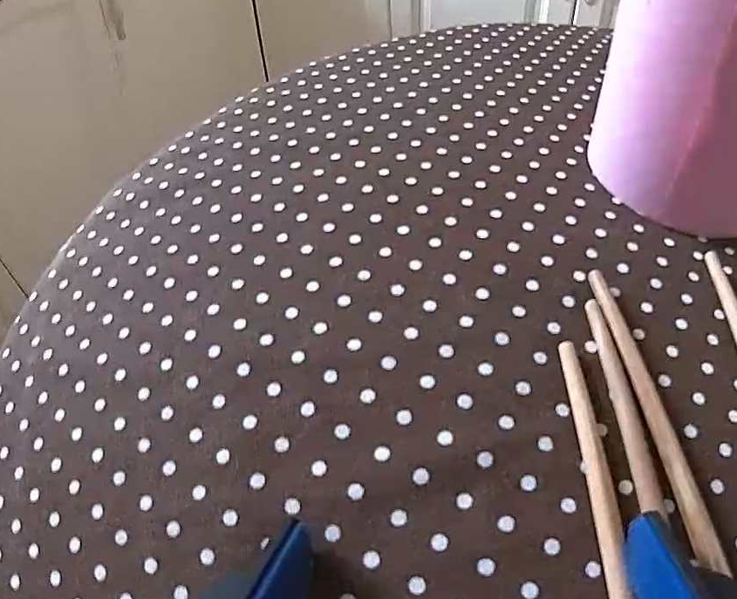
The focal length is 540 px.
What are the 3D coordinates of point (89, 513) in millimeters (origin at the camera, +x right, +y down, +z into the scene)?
(-81, 55, 127)

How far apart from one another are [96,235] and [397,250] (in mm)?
126

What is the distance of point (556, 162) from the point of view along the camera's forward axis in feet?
0.646

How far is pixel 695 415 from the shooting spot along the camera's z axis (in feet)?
0.407

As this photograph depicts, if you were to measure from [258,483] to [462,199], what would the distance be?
0.383ft

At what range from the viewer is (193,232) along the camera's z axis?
0.192m

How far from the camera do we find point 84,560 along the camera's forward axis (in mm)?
118

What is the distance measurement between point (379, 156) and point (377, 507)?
0.136 metres

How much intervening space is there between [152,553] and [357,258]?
106mm

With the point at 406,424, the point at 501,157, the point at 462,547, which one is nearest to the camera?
the point at 462,547

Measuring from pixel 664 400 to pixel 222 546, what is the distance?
0.122 m

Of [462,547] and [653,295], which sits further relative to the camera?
[653,295]

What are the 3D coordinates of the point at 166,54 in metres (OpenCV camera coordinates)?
(-0.471, -0.560, 1.067)

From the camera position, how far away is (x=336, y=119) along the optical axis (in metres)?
0.229

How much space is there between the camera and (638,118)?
0.490 ft

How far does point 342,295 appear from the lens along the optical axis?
16.4 centimetres

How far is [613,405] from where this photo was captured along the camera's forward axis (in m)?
0.128

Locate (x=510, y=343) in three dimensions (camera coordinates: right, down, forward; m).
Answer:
(0.039, 0.012, 0.145)

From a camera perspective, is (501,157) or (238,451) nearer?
(238,451)

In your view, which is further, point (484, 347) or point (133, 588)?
point (484, 347)

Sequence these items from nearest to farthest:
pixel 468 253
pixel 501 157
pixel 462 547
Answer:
pixel 462 547, pixel 468 253, pixel 501 157

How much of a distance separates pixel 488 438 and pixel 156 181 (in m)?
0.175

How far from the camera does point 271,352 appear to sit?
153 millimetres
